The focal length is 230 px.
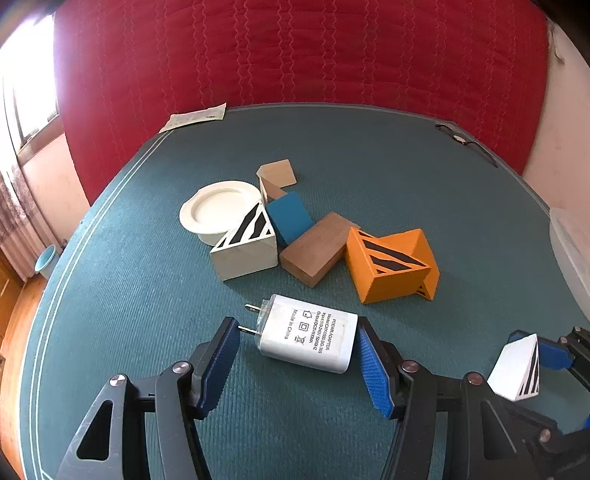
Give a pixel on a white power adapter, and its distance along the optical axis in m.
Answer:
(305, 336), 0.098 m

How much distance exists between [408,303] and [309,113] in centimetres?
41.4

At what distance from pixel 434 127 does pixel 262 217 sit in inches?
20.32

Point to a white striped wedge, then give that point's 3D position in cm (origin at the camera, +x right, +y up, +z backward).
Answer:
(247, 245), at (-2.8, -0.3, -13.7)

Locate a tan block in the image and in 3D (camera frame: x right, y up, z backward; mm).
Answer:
[277, 175], at (-17, 64, -227)

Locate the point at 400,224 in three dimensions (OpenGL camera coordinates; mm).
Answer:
(93, 15, -192)

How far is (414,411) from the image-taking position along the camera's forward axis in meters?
0.048

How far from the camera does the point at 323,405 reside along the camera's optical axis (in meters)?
0.096

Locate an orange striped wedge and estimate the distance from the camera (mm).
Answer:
(391, 265), 124 mm

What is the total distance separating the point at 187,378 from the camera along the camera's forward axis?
66 mm

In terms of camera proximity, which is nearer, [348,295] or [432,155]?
[348,295]

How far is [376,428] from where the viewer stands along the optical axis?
0.278ft

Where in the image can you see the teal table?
(144, 372)

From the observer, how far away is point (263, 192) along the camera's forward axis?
0.593 ft

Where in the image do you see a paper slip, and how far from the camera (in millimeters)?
(193, 117), 433 millimeters

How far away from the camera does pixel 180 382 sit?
2.46 inches

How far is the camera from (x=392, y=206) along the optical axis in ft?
0.687

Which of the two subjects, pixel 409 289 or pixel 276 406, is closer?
pixel 276 406

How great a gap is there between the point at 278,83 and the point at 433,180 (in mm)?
432

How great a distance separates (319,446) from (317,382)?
0.036 metres

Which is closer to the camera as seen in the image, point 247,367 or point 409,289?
point 247,367

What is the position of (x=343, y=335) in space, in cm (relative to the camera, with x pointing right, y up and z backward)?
(2.2, -4.3, -9.7)

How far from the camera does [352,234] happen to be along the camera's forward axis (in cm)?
14.2
